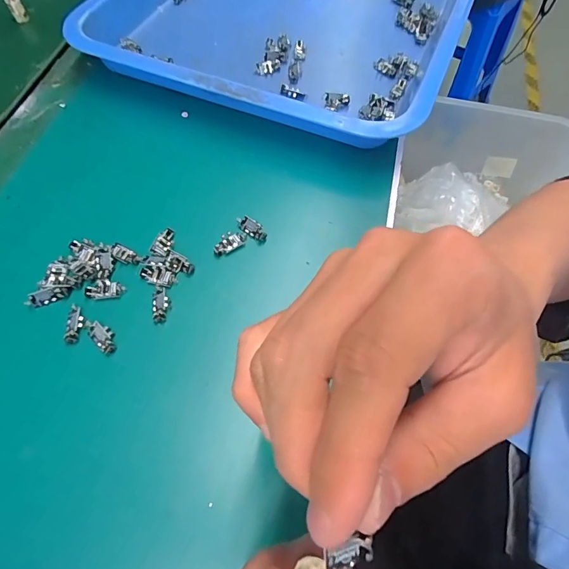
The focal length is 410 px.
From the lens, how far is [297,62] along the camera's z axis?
0.399m

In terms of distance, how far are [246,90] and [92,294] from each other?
0.652 feet

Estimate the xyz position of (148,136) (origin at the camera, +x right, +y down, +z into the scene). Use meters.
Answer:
(-0.124, -0.135, 0.370)

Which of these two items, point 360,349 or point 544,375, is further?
point 544,375

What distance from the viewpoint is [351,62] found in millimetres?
406

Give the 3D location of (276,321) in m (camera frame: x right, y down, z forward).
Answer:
(-0.003, 0.013, 0.143)

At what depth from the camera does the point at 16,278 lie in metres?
0.293

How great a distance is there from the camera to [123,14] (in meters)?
0.415

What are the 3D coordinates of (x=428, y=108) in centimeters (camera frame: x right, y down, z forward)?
(11.5, -14.1, 32.4)

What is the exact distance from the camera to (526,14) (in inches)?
73.30

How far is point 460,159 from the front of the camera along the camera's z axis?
3.345 ft

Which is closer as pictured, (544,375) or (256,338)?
(256,338)

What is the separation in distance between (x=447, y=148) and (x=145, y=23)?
79.1cm

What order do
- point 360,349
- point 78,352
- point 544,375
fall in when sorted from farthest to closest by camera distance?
point 544,375 → point 78,352 → point 360,349

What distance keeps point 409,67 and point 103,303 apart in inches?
13.99

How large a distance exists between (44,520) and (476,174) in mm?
1114

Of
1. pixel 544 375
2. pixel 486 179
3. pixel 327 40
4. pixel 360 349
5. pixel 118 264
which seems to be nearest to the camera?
pixel 360 349

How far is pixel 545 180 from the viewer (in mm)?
994

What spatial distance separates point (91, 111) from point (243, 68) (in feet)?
0.491

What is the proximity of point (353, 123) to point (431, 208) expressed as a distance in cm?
63.3

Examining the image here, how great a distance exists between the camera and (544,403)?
34.5 centimetres

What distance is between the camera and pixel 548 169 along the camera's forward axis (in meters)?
0.979
